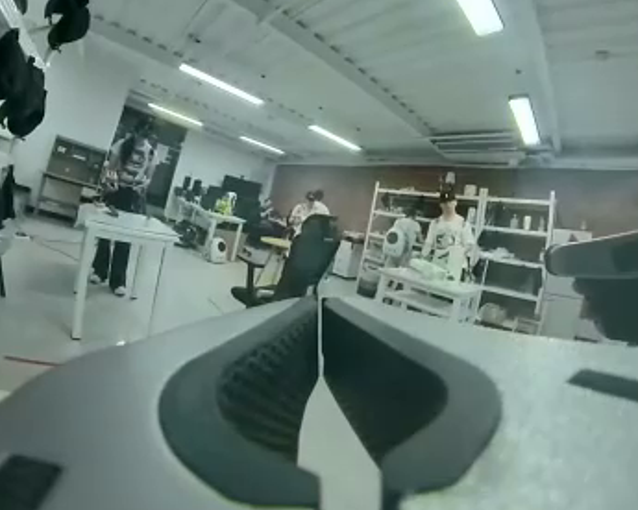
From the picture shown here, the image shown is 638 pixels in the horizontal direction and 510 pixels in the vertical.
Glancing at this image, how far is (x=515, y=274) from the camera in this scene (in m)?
3.59

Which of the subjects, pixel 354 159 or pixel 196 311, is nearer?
pixel 196 311

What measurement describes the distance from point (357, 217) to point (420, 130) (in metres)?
2.03

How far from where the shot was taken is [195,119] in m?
4.16

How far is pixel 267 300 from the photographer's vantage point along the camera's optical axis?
1.98 meters

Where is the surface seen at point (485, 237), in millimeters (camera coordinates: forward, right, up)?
(3797, 2408, 141)

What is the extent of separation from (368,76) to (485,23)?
5.956 feet

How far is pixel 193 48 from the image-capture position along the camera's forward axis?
271.8cm

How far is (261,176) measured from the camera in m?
5.12

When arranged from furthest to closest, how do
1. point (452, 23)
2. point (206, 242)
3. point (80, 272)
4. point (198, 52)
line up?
point (206, 242), point (198, 52), point (452, 23), point (80, 272)

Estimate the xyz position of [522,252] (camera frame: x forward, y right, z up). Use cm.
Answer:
(358.7, 287.2, -12.4)

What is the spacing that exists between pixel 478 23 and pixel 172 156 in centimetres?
479.3

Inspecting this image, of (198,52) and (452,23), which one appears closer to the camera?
(452,23)

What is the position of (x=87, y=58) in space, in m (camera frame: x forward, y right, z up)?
(2.594, -3.401, 2.536)

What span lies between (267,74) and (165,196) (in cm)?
283.5

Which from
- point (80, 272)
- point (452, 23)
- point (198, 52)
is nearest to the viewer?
point (80, 272)

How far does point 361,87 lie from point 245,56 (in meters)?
1.54

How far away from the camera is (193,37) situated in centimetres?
245.6

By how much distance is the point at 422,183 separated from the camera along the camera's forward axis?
467.0 centimetres

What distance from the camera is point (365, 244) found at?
16.817 feet

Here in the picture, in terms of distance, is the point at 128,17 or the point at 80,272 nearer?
the point at 80,272

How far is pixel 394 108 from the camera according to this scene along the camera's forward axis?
3247mm

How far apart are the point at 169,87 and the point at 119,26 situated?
1.58 m
